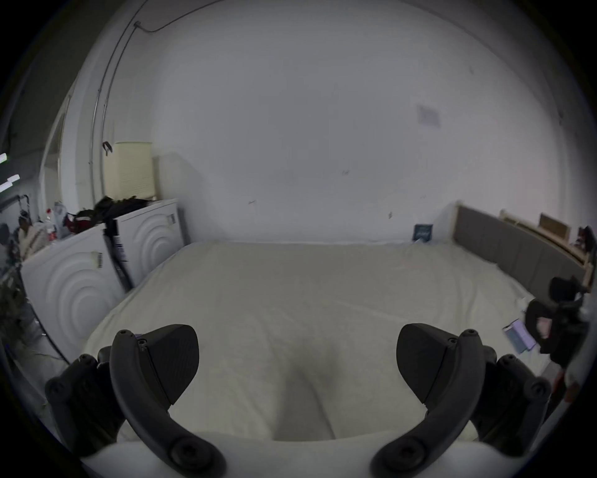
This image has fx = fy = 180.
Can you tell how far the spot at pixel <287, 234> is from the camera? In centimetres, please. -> 126.6 centimetres
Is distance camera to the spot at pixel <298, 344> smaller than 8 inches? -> nope
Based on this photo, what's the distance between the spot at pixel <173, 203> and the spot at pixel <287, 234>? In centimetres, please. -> 90.2 centimetres
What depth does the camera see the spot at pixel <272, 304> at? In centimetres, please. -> 58.5 centimetres
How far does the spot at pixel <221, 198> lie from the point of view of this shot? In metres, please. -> 1.222 metres
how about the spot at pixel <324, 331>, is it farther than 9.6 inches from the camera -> yep
